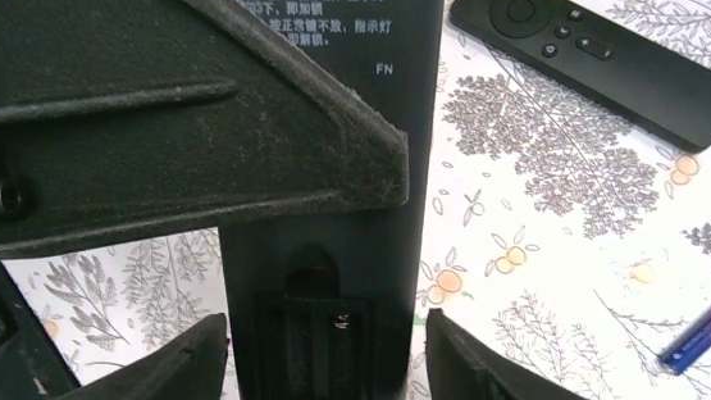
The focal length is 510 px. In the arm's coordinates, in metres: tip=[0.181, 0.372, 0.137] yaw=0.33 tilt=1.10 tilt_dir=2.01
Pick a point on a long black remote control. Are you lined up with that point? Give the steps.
Long black remote control: pixel (665, 92)
Where the gripper would land if it went straight down: (326, 326)
Error right in the picture: about 0.148 m
Error up in the picture: about 0.123 m
Picture right, in the arm's axes = (cos(yaw), sin(yaw)) = (cos(0.33), sin(0.33)) = (0.946, 0.324)
Picture up, in the arm's axes = (-sin(yaw), cos(yaw)) = (-0.324, 0.946)
Move = error right * picture right + error up * picture up = 0.148 * (0.946, 0.324) + 0.123 * (-0.324, 0.946) = (0.100, 0.164) m
Goal = tip + move = (0.181, 0.372) + (0.100, 0.164) = (0.281, 0.536) m
Length of the move = sqrt(0.100^2 + 0.164^2) = 0.192 m
Lined up (within 0.02 m)? 0.192 >= 0.02, so no
